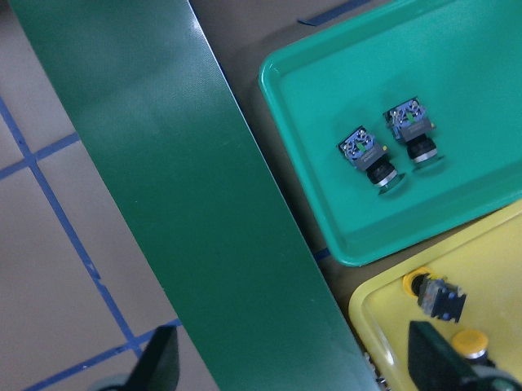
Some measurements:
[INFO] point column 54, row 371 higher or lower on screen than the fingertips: lower
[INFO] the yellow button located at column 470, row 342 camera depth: 17.4 inches
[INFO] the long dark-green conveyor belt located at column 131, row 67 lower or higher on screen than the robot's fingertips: higher
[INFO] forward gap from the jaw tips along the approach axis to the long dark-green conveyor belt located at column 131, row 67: 8.5 inches
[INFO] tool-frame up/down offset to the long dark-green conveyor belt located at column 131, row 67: up: 6.1 inches
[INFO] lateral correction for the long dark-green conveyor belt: left: 5.3 inches
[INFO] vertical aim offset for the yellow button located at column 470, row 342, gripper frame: down: 5.7 inches
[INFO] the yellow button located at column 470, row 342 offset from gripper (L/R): right: 9.1 inches
